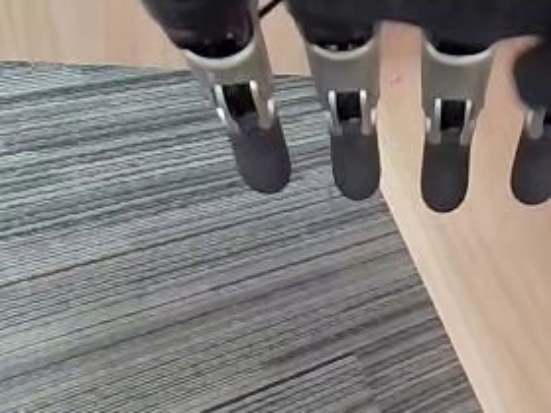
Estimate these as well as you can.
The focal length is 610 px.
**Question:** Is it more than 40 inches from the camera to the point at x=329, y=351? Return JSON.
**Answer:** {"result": false}

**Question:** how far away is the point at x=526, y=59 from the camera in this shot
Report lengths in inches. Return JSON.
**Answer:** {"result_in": 2.7}

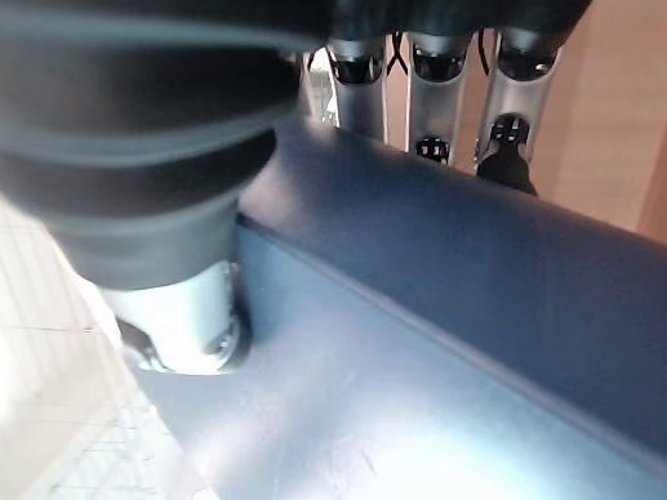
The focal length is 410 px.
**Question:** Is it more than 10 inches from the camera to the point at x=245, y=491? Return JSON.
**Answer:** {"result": false}

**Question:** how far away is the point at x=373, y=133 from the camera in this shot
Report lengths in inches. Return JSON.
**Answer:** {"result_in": 6.1}

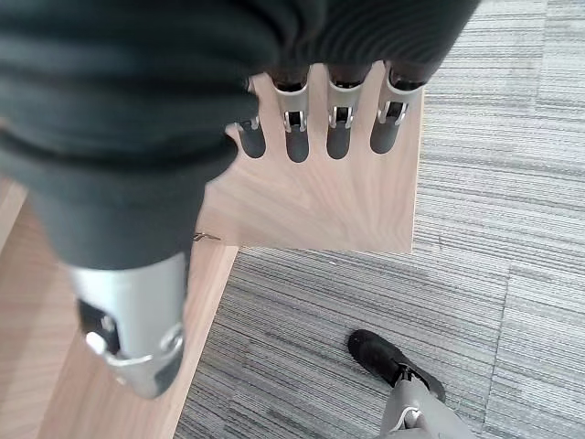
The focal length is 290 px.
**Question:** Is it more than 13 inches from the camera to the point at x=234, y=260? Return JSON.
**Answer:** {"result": true}

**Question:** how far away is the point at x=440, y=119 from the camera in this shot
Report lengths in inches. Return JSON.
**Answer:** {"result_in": 26.8}

